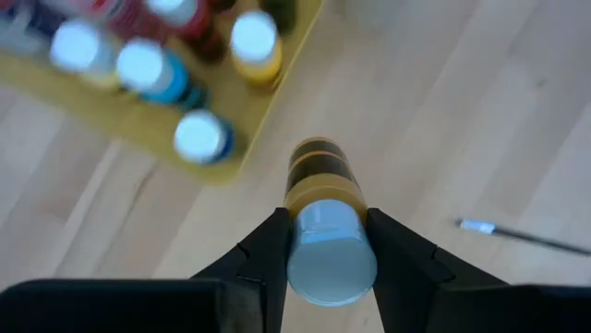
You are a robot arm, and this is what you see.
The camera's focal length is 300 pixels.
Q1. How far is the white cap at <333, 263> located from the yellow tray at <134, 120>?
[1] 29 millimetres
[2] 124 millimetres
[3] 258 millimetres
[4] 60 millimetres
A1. [3]

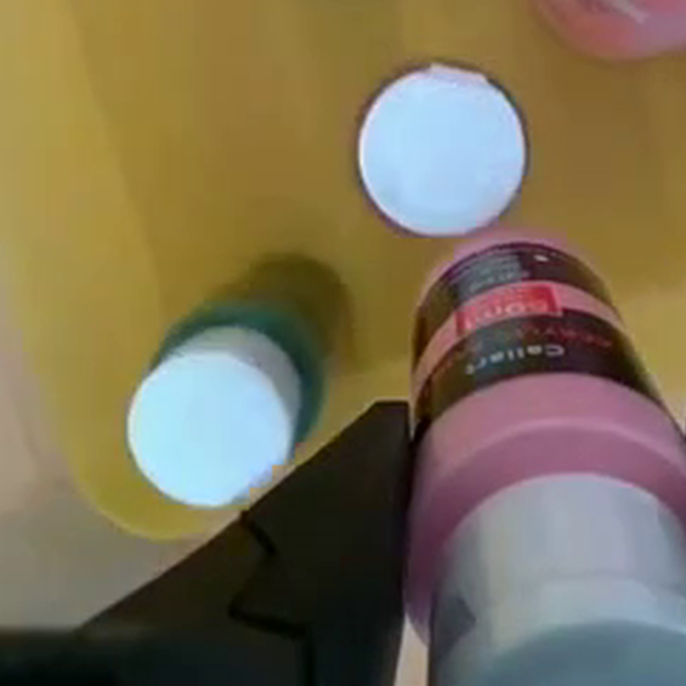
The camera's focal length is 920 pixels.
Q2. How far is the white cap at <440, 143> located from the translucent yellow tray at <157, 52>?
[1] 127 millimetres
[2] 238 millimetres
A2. [1]

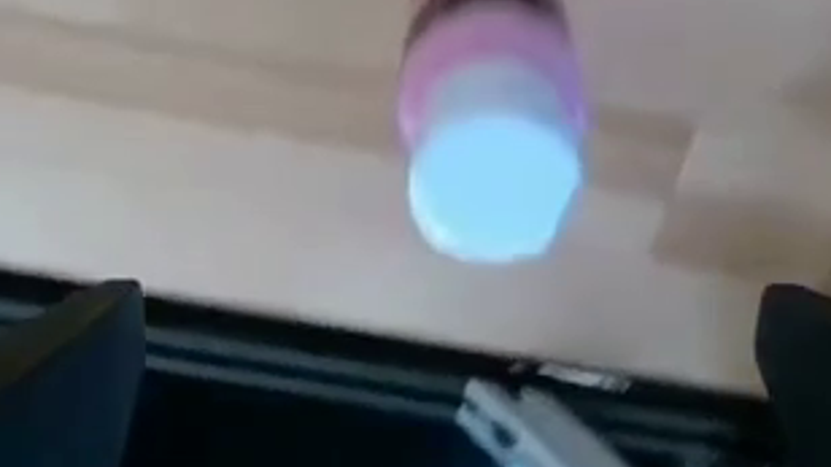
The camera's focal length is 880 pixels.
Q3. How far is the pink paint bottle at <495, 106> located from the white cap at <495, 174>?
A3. 10 millimetres.

